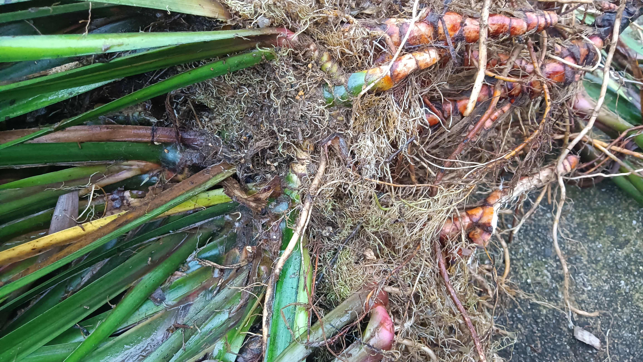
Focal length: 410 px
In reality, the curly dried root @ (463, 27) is 2.7 centimeters wide.
